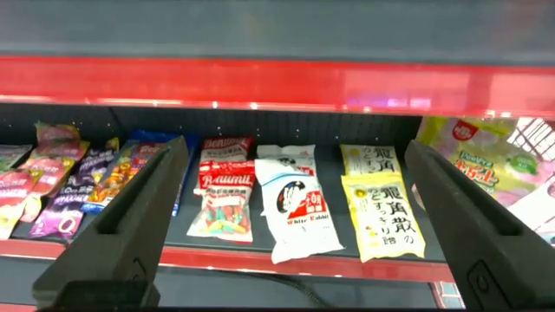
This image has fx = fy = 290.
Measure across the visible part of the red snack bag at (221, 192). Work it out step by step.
Real span ≈ 13.8 cm
Opposite edges: (219, 237), (223, 162)
Span in pixels = √((223 − 219)² + (237 − 162)²) = 75 px
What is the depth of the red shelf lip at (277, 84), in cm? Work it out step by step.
Real span ≈ 3.6 cm
Opposite edges: (276, 110), (278, 60)
Span in pixels = √((278 − 276)² + (110 − 60)²) = 50 px
Depth = focal length × real span / span in pixels = 290 × 3.6 / 50 = 20.9 cm
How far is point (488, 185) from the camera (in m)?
0.418
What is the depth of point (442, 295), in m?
0.697
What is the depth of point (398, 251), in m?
0.438
